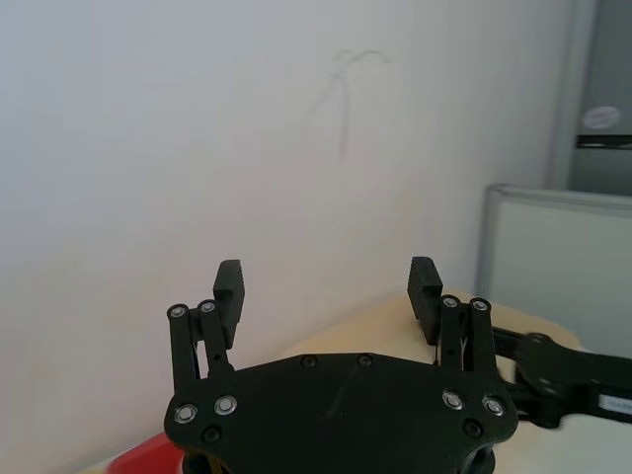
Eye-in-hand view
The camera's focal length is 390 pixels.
> does the spot at pixel (61, 172) sit further than 70 cm away from the lens
A) No
B) Yes
A) No
> what depth is the spot at pixel (165, 77) at
A) 16.3 cm
B) 60.5 cm
C) 39.1 cm
D) 25.3 cm
C) 39.1 cm
> Depth reading at the spot at pixel (222, 67)?
A) 9.4 cm
B) 20.0 cm
C) 42.7 cm
C) 42.7 cm
> How far is the spot at pixel (222, 67) located from the spot at pixel (264, 177)?
A) 27.5 cm
B) 13.6 cm
C) 6.7 cm
B) 13.6 cm
> How far is the spot at pixel (304, 234) from where the picture was taken?
A) 97.4 cm
B) 167.9 cm
C) 289.3 cm
D) 56.5 cm
D) 56.5 cm
> depth of the spot at pixel (379, 144)
A) 87.1 cm
B) 61.5 cm
C) 123.4 cm
D) 43.4 cm
B) 61.5 cm
> i need the depth for the spot at pixel (291, 277)
A) 36.2 cm
B) 88.3 cm
C) 137.9 cm
D) 56.5 cm
D) 56.5 cm
> Could you work out the distance between the spot at pixel (291, 277) and the spot at pixel (379, 144)?
A) 16.8 cm
B) 25.1 cm
B) 25.1 cm
